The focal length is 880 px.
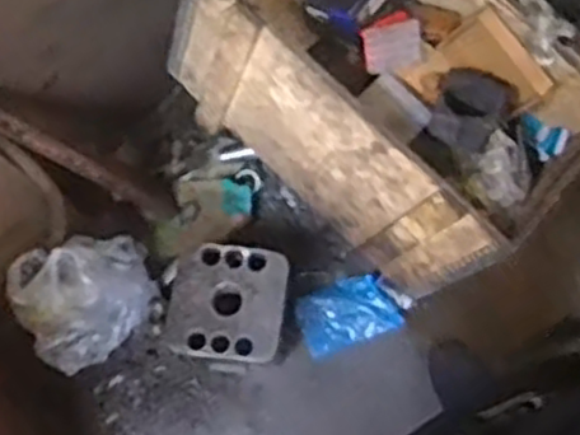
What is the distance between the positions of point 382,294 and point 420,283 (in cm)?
14.1

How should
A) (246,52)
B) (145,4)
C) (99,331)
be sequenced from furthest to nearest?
(99,331)
(145,4)
(246,52)

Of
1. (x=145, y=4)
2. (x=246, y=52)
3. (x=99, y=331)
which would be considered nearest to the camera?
(x=246, y=52)

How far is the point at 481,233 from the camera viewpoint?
106.7 cm

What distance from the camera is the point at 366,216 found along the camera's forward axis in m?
1.25

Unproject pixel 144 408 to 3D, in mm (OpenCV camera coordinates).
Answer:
(-224, 297, 1405)

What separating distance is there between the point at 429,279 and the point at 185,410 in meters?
0.44

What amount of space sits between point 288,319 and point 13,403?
449mm

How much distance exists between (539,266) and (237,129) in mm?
539

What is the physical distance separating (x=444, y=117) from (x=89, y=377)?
2.250 feet

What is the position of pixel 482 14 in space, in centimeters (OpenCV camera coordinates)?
(25.5, -26.9, 114.0)

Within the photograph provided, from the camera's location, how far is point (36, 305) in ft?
4.42

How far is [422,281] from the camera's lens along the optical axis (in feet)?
4.20

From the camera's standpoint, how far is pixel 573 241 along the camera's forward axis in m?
1.43

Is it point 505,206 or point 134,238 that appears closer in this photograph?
point 505,206

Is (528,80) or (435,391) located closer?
(528,80)

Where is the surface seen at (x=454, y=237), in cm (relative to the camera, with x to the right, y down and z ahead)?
(21.3, 2.6, 112.8)

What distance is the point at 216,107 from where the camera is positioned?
4.353 feet

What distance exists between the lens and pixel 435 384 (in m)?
1.35

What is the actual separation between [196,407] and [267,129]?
45.6cm

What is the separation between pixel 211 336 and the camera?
1274mm

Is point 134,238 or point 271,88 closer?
point 271,88

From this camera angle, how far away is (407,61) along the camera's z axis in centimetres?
118.7
